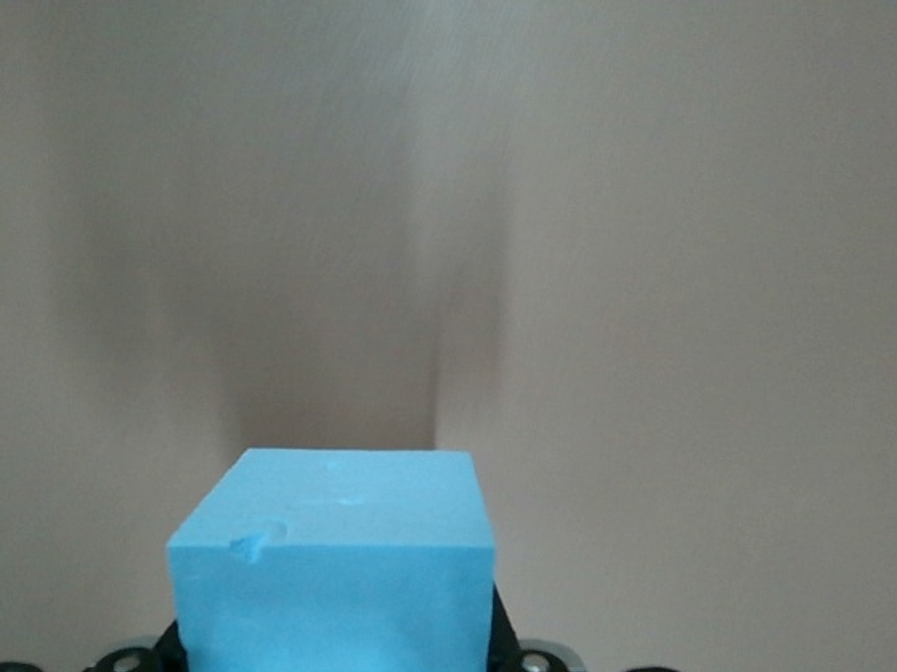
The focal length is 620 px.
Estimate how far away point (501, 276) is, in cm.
20.5
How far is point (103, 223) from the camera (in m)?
0.196
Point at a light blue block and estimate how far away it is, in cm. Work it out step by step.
Pixel: (331, 573)
Endpoints: (177, 609), (490, 609)
Size in pixels = 490 - 177 = 313 px
True size ≈ 5.8 cm
Depth = focal length · true size / size in pixels = 620 · 5.8 / 313 = 11.5 cm
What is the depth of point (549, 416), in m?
0.213
